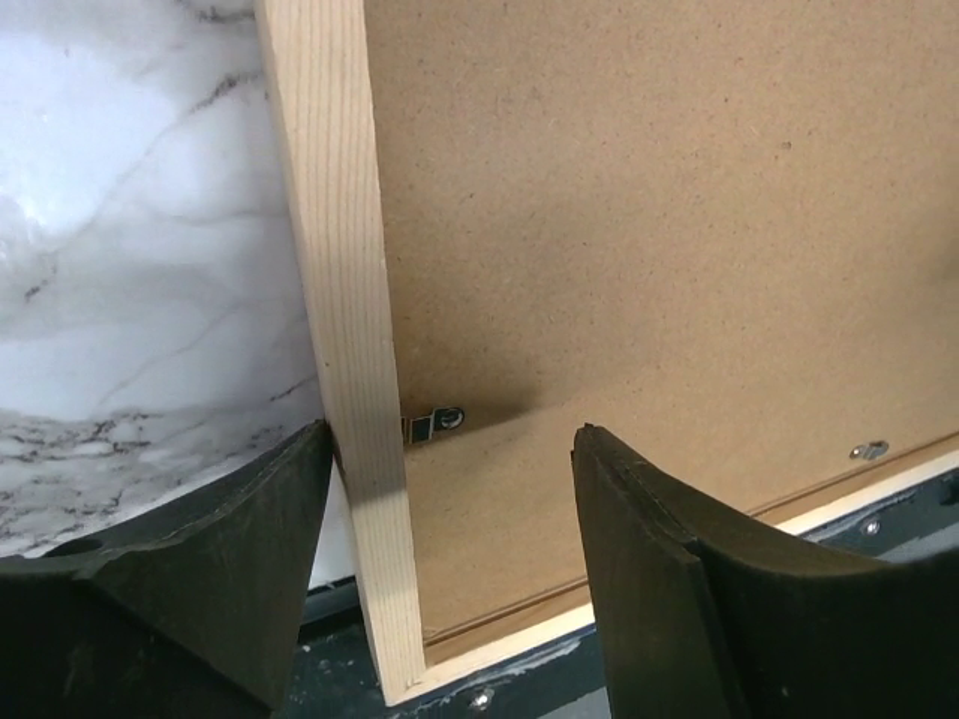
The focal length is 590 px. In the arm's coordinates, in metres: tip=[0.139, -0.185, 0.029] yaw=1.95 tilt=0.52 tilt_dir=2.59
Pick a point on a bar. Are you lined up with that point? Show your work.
Bar: pixel (337, 300)
Where the gripper would land: (440, 412)
Offset right in the picture ~ -0.023 m
Offset up in the picture ~ 0.042 m
Picture right, in the arm's axes = (cos(yaw), sin(yaw)) = (cos(1.95), sin(1.95)) = (-0.370, 0.929)
Picture up, in the arm's axes = (-sin(yaw), cos(yaw)) = (-0.929, -0.370)
Move = offset right * picture right + offset up * picture up = -0.023 * (-0.370, 0.929) + 0.042 * (-0.929, -0.370) = (-0.031, -0.037) m
Goal = tip + move = (0.139, -0.185) + (-0.031, -0.037) = (0.108, -0.222) m
Distance to move = sqrt((-0.031)**2 + (-0.037)**2) = 0.048 m
Lined up (within 0.02 m)? 0.048 >= 0.02, so no
